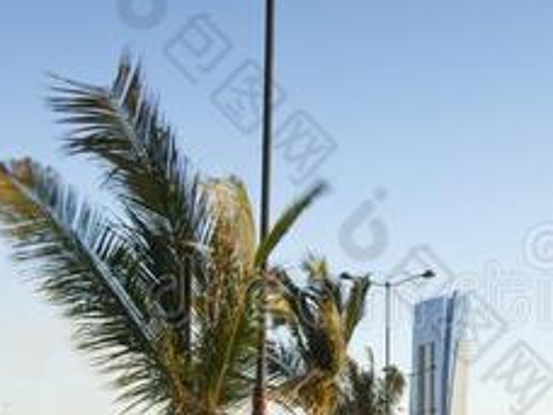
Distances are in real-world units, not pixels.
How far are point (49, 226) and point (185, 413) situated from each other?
250 centimetres

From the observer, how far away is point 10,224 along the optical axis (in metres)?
12.5

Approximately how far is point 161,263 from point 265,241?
53.4 inches

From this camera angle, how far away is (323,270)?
85.5ft

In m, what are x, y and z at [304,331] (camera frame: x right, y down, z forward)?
(0.60, 2.64, 25.29)

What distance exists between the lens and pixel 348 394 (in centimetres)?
3460

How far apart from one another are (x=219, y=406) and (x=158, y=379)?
817 mm

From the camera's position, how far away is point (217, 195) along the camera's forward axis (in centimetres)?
1368

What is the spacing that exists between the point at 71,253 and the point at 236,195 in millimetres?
2208

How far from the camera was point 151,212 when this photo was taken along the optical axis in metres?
13.3

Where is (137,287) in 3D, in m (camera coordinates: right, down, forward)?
(-1.49, 0.88, 13.13)

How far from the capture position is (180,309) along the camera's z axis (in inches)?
520

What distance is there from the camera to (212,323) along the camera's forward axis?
13334mm

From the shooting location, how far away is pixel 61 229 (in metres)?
12.7

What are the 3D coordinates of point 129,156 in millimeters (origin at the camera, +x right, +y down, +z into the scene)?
(-1559, -537, 13175)

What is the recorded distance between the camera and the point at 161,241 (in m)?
13.3

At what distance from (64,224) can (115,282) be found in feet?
2.72

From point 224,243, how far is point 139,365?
1.64 meters
